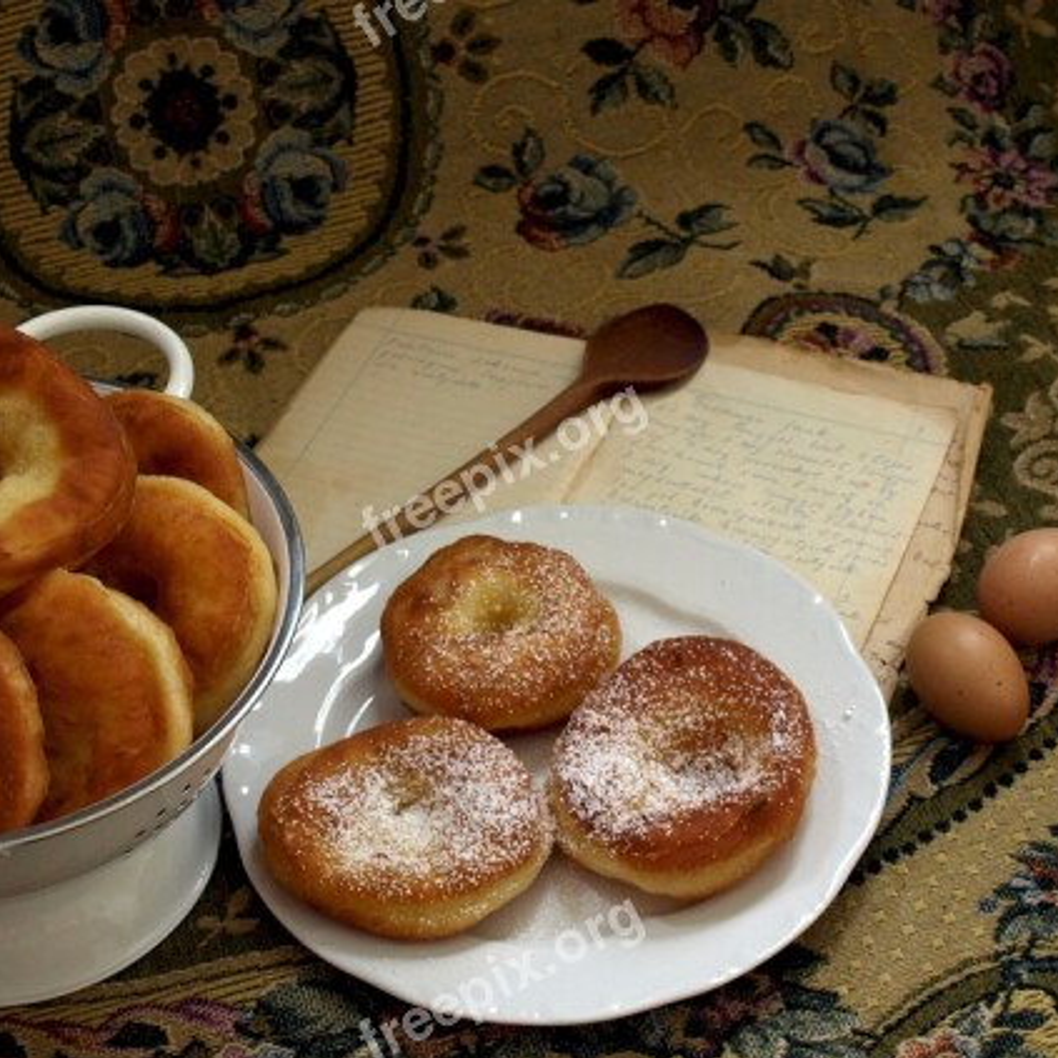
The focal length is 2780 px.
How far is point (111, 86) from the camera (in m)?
1.35
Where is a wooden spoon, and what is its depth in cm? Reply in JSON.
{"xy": [601, 376], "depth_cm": 129.8}
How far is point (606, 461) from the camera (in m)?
1.27
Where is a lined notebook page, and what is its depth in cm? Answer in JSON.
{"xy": [786, 473], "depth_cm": 125.8}
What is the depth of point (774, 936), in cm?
104.1
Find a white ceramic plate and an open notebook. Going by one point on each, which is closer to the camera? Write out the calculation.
White ceramic plate: pixel (569, 904), depth ≈ 106.8 cm
Open notebook: pixel (654, 453), depth ≈ 127.4 cm
Comparison: 106.8 < 127.4
Closer: white ceramic plate
